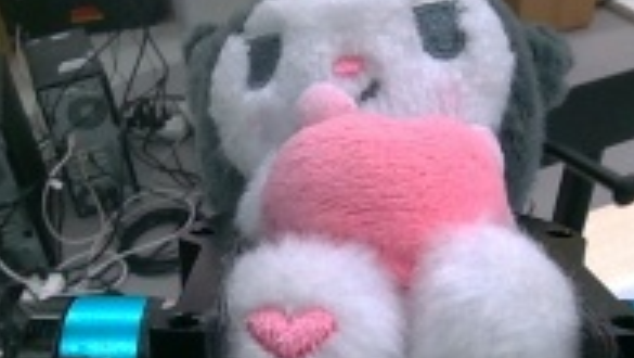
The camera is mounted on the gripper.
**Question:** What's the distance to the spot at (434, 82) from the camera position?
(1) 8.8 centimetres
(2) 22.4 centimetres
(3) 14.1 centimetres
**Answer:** (1)

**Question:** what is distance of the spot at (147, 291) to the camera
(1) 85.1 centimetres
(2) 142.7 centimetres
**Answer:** (2)

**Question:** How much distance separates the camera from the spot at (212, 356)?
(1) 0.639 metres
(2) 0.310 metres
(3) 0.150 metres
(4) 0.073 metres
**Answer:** (4)

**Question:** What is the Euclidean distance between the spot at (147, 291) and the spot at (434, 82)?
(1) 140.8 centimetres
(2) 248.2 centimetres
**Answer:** (1)

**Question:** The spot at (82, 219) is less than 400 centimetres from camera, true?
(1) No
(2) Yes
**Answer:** (2)

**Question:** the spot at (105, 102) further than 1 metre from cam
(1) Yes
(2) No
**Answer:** (1)

